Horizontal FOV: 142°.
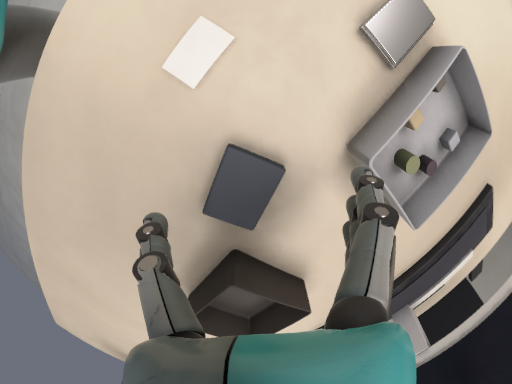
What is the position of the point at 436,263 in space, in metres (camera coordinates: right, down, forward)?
(0.351, 0.139, 0.275)

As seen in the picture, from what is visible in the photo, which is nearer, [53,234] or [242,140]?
[242,140]

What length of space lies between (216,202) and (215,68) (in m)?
0.129

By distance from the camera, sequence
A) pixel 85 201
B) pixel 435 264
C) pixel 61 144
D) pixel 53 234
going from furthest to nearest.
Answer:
pixel 435 264
pixel 53 234
pixel 85 201
pixel 61 144

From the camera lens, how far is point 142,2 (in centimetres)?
11.5

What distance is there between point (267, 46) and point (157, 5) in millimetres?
115

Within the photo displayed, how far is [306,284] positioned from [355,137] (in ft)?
0.763

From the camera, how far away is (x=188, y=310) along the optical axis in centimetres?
6.3

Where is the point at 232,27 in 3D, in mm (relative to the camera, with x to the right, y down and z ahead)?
(-20, -143, 139)

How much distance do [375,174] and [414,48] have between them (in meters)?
0.158

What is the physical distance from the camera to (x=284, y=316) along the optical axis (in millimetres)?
275

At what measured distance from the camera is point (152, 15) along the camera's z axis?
12.5cm

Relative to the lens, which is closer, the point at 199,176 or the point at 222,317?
the point at 199,176

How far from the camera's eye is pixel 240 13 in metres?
0.132

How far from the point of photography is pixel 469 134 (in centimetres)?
16.3

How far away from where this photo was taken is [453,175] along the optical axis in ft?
0.561

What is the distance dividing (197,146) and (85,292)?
1.581 ft

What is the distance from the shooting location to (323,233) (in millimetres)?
247

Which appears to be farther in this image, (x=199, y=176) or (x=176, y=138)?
(x=199, y=176)

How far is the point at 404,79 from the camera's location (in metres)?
0.156

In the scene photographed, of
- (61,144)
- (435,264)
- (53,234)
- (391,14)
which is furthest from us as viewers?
(435,264)

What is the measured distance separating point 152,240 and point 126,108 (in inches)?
6.02

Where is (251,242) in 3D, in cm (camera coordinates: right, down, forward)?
(-0.6, 6.3, 25.0)
